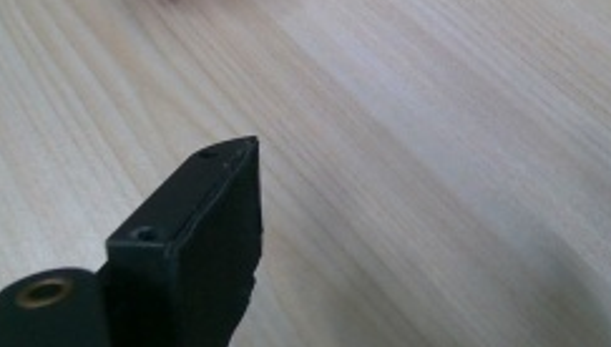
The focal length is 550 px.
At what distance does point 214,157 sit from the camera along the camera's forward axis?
8.8 centimetres

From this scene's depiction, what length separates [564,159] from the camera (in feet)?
0.41

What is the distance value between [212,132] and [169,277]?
0.08 meters

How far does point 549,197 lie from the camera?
0.12 metres

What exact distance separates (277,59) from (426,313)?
0.254 ft

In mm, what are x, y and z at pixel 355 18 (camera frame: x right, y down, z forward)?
(14, -44, 151)

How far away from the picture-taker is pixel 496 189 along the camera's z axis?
125mm

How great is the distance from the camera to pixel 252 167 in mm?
92

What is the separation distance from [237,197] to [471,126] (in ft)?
0.23

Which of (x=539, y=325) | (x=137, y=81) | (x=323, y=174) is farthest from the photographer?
(x=137, y=81)

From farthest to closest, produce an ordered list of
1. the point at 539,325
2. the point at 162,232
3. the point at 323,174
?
the point at 323,174 > the point at 539,325 > the point at 162,232

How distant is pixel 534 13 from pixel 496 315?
8.1 centimetres

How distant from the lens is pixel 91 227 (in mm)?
143

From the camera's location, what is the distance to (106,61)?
0.16 m

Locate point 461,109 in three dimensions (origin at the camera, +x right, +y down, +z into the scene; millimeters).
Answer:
(40, -16, 134)

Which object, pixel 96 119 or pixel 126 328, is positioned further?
pixel 96 119

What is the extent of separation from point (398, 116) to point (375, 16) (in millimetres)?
33

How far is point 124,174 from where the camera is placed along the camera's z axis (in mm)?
147

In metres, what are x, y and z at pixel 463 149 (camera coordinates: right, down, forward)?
(0.039, -0.006, 0.130)

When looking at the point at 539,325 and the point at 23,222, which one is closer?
the point at 539,325

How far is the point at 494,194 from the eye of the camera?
0.12 metres
